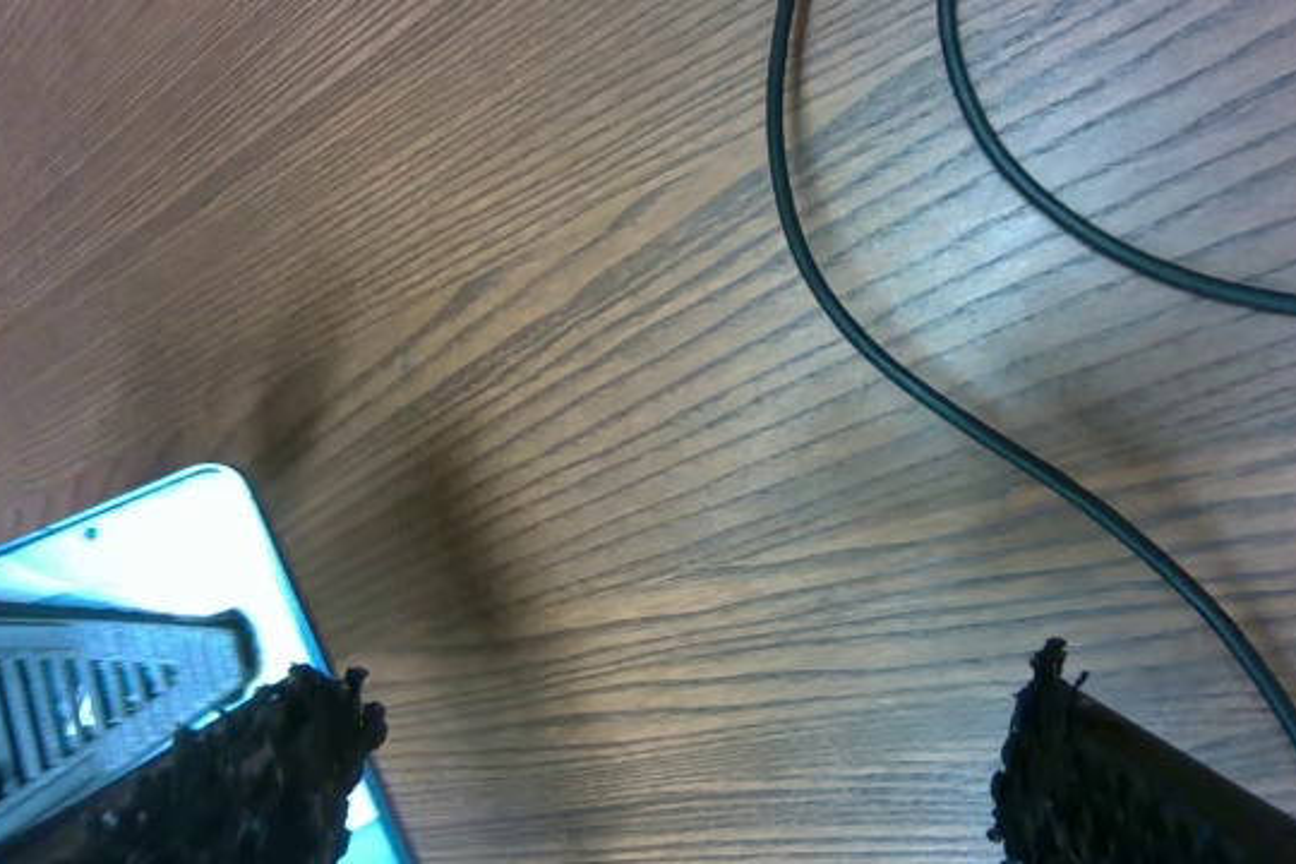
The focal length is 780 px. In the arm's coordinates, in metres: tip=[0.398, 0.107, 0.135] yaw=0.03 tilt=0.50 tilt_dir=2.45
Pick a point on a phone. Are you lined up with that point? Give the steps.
Phone: at (174, 553)
Where the gripper would land: (881, 501)
Offset right in the image: about -0.161 m
Offset up in the image: about -0.008 m
Image right, in the arm's axes = (cos(yaw), sin(yaw)) = (cos(0.03), sin(0.03)) = (1.000, 0.030)
Image up, in the arm's axes = (-sin(yaw), cos(yaw)) = (-0.030, 1.000)
Move = offset right * image right + offset up * image up = -0.161 * (1.000, 0.030) + (-0.008) * (-0.030, 1.000) = (-0.161, -0.013) m
Goal = tip + move = (0.398, 0.107) + (-0.161, -0.013) = (0.237, 0.094) m
Distance to move = sqrt((-0.161)^2 + (-0.013)^2) = 0.162 m
Lined up (within 0.02 m)? 0.162 >= 0.02, so no
